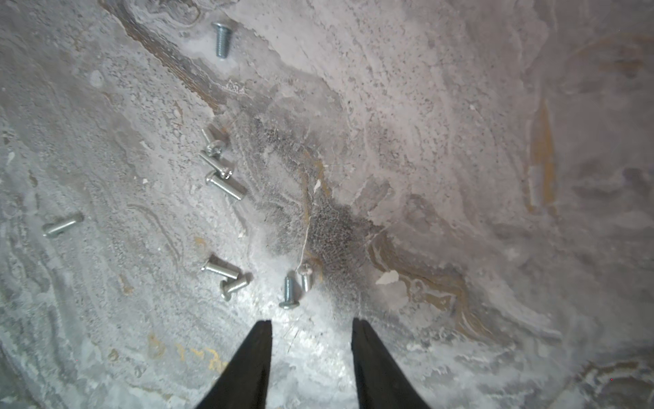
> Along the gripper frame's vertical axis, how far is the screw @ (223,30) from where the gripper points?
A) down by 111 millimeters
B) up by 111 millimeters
B
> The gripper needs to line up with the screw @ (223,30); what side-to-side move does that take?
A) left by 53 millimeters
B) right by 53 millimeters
A
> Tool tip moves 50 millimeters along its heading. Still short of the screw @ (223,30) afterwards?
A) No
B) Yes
B
